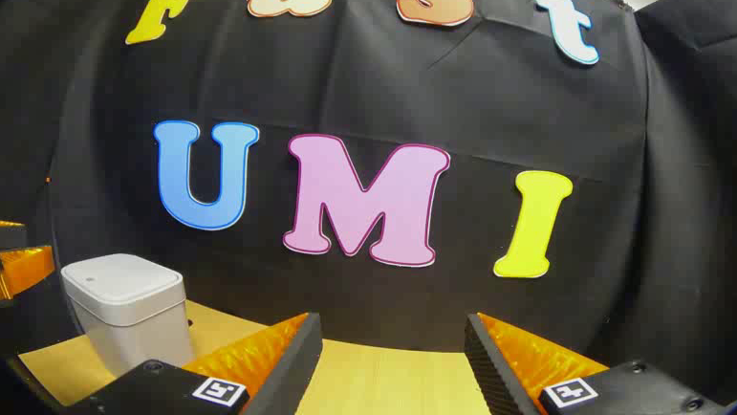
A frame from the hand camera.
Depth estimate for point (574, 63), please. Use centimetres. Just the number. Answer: 60.8
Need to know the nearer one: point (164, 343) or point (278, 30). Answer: point (164, 343)
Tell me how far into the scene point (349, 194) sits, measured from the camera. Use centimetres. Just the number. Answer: 72.8
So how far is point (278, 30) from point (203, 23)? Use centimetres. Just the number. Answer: 28.4
